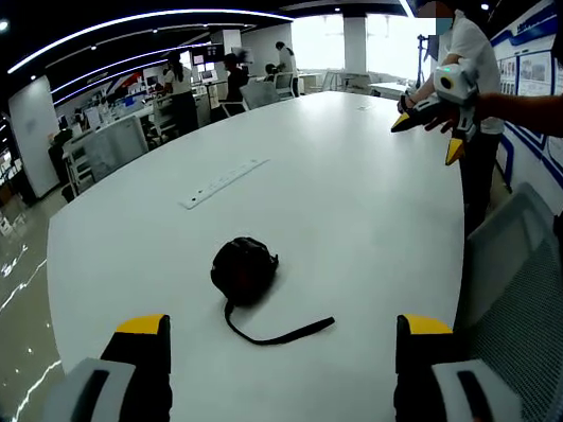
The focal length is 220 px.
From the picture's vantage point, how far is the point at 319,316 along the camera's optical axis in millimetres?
283

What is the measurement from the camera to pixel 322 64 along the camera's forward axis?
204.60 inches

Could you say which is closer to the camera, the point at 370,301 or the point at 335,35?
the point at 370,301

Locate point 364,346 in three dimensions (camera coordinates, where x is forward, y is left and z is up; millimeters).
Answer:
(239, -106, -176)

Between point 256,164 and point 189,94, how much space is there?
275.3 centimetres

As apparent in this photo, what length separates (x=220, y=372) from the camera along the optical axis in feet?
0.73

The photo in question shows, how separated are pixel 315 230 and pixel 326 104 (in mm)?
1294

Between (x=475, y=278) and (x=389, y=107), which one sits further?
(x=389, y=107)

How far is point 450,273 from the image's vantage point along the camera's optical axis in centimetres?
30.2

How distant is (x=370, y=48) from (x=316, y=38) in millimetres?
1601

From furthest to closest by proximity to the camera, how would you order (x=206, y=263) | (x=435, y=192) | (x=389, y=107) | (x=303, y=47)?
(x=303, y=47) → (x=389, y=107) → (x=435, y=192) → (x=206, y=263)

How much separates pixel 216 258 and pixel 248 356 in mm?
138

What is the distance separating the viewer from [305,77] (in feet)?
16.64

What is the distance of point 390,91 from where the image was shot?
2.97 m

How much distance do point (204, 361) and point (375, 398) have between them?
225mm

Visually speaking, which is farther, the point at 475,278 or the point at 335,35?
the point at 335,35

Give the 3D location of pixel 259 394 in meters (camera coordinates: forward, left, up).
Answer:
(0.200, 0.030, -0.219)

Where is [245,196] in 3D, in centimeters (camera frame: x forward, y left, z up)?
(53.3, 8.7, 3.5)

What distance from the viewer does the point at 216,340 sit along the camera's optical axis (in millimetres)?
261

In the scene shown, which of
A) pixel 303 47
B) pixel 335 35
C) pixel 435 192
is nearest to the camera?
pixel 435 192

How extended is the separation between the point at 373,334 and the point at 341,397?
98mm

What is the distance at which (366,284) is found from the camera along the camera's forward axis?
0.32m

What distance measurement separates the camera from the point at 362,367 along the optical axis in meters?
0.22
